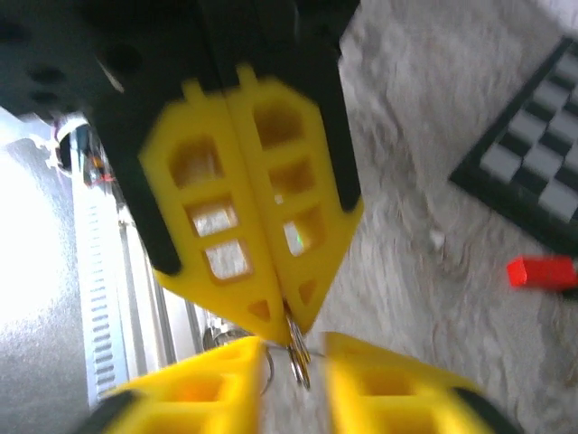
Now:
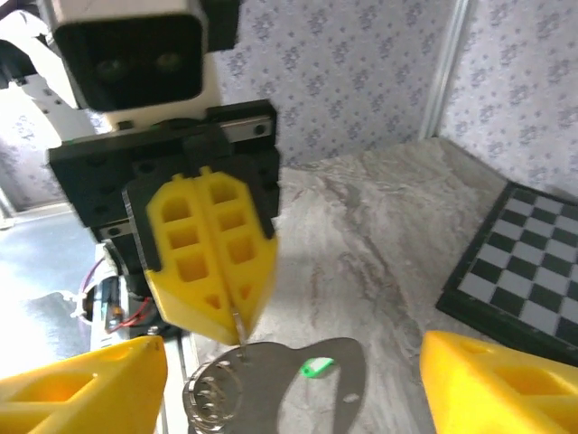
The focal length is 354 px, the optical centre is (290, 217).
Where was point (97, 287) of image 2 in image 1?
[71, 135]
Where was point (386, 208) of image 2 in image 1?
[409, 59]
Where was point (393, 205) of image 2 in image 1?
[418, 56]
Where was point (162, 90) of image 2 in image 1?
moved
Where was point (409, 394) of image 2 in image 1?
[406, 266]
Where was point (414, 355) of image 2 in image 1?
[417, 228]
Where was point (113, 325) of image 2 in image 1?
[94, 179]
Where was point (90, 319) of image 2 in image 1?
[69, 171]
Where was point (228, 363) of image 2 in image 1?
moved
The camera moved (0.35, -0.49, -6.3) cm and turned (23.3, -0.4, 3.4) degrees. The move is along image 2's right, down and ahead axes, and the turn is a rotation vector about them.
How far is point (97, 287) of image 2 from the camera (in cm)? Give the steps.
Same point in image 1: (71, 135)
Lens distortion: small
Corrected for the turn = (71, 135) rotated by (-23.3, 0.4, -3.4) degrees = (75, 294)
Parallax in x = 75 - 97 = -22 px
Pixels from centre = 75 - 290 = -215 px
Depth = (focal length · move right - pixels from centre · move ahead) / parallax = (354 · 0.35 - (-215) · (-6.3)) / (-22) = (123.9 - 1354.5) / (-22) = -1230.6 / (-22) = 55.9 cm
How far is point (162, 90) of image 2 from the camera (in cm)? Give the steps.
Same point in image 1: it moved, so can't triangulate
Estimated depth ≈ 12.6 cm
